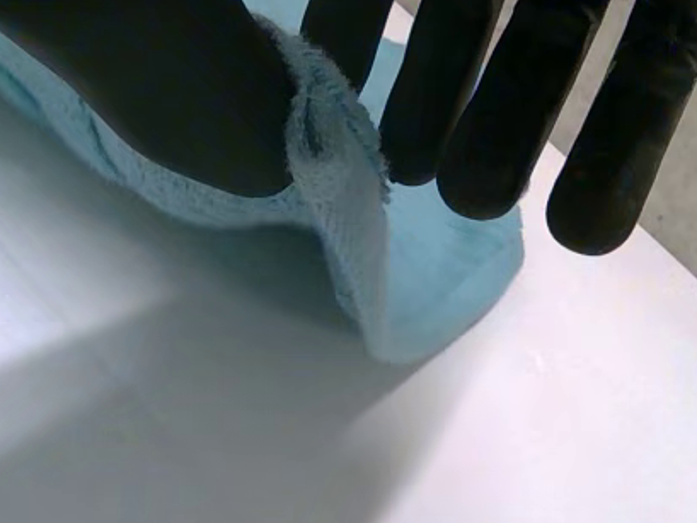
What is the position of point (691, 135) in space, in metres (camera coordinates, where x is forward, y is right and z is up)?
(0.576, 0.305, 0.112)

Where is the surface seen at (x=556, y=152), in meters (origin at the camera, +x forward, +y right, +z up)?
(0.623, 0.197, 0.103)

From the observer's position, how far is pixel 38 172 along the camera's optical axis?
21.2 cm

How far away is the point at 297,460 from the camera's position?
0.636 ft

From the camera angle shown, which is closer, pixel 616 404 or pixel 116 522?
pixel 116 522

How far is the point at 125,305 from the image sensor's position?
0.196 meters

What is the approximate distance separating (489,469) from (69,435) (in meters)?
0.144

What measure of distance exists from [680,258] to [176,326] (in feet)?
1.786

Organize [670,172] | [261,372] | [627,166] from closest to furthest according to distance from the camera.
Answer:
[627,166], [261,372], [670,172]

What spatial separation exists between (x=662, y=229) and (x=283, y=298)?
490 millimetres

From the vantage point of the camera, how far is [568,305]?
374 mm

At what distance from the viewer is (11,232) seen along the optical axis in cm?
19.0

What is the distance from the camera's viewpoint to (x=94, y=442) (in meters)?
0.163

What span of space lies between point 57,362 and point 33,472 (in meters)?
0.030

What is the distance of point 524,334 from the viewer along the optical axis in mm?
319

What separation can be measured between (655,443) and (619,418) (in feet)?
0.081

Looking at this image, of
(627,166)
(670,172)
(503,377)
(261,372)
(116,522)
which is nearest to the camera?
(627,166)

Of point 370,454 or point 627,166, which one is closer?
point 627,166

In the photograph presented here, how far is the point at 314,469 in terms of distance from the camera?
0.195m

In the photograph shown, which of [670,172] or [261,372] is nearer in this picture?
[261,372]

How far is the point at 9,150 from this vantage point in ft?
0.693

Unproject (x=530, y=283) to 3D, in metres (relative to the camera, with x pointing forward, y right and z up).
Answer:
(0.365, 0.100, -0.012)

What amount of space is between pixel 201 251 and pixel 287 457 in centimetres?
7.6
